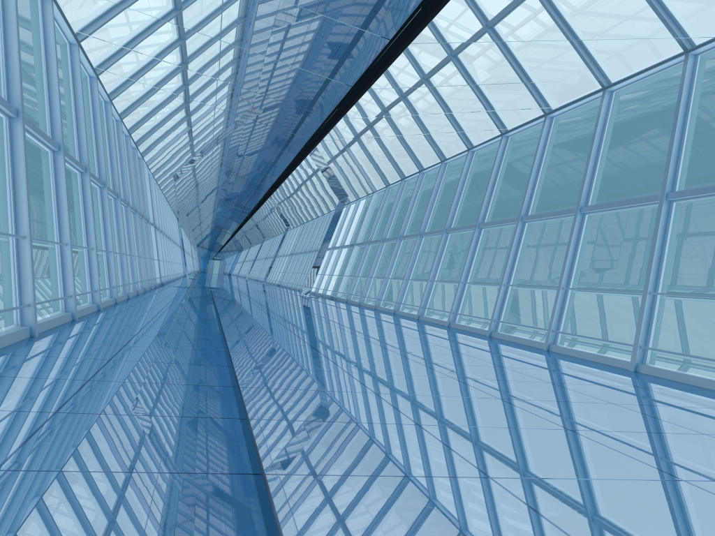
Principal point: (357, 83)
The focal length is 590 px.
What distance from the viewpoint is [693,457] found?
3.30 meters

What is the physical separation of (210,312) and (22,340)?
5.97 metres

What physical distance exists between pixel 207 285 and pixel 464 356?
24.4 meters

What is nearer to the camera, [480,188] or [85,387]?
[85,387]

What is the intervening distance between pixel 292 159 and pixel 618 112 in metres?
37.9

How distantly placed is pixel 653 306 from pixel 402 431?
18.4 ft

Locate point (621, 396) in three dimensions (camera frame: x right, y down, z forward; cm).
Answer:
(236, 278, 527)

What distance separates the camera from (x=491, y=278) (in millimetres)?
33273

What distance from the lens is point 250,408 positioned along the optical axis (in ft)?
11.7

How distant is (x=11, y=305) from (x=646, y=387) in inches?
745

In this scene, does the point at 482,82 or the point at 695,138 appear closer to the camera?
the point at 482,82

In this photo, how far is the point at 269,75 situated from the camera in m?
9.50

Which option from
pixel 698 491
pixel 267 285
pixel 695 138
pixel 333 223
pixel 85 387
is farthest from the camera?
pixel 695 138

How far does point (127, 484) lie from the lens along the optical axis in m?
2.20

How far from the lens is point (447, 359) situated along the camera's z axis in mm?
6869

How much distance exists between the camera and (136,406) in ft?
11.1

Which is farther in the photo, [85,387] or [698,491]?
[85,387]

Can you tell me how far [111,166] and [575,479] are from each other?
43.4ft

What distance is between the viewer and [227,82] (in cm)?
1049

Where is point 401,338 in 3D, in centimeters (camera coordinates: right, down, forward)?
(68, 394, 915)

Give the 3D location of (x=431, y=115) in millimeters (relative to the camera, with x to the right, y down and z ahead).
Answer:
(1434, 610, 11402)

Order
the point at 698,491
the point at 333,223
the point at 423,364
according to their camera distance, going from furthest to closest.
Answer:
the point at 333,223, the point at 423,364, the point at 698,491

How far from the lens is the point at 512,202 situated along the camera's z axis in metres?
37.1
